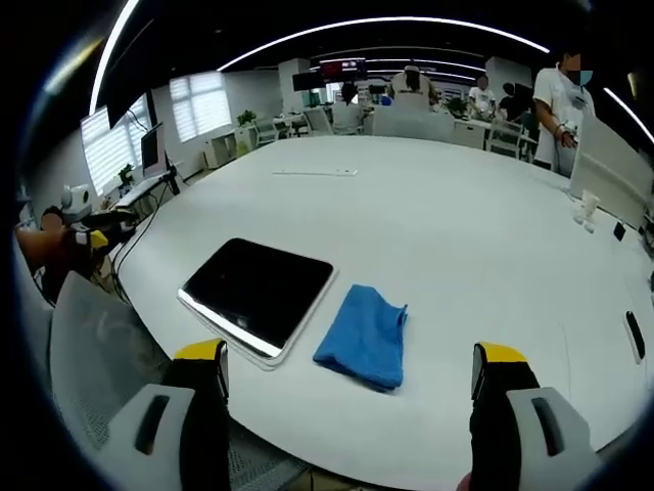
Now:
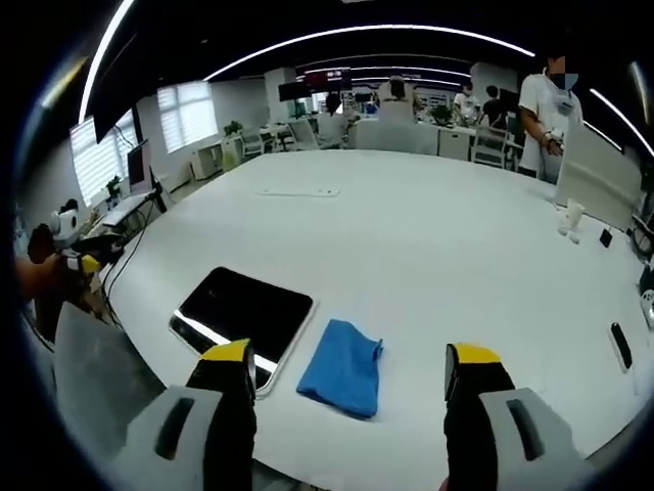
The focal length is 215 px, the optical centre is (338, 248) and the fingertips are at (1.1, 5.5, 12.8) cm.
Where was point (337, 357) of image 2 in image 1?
[359, 323]
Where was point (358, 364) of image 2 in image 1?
[381, 331]
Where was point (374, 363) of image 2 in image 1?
[399, 330]
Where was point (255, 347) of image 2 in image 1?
[268, 316]
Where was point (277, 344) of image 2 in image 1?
[293, 310]
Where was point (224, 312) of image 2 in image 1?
[237, 282]
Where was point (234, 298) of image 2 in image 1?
[249, 267]
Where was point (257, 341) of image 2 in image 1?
[270, 309]
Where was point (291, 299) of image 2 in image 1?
[311, 266]
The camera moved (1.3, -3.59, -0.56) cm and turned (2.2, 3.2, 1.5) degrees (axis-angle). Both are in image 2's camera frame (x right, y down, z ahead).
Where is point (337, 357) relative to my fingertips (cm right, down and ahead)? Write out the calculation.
Same point in image 1: (359, 323)
Lens distortion: too large to triangulate
Depth by eye ≈ 21.8 cm
Right of the camera ≈ 0.0 cm
Down from the camera ≈ 12.1 cm
From the fingertips = (right, down, depth) - fingertips = (0.0, 12.1, 21.8) - (1.1, 5.5, 12.8) = (-1.1, 6.6, 9.0) cm
Would the fingertips close on that exact spot? no
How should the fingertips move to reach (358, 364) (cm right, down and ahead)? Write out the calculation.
Same point in image 1: (381, 331)
Lens distortion: too large to triangulate
Depth by eye ≈ 21.1 cm
Right of the camera ≈ 2.2 cm
Down from the camera ≈ 12.7 cm
From the fingertips = (right, down, depth) - fingertips = (2.2, 12.7, 21.1) - (1.1, 5.5, 12.8) = (1.1, 7.2, 8.3) cm
Would the fingertips close on that exact spot? no
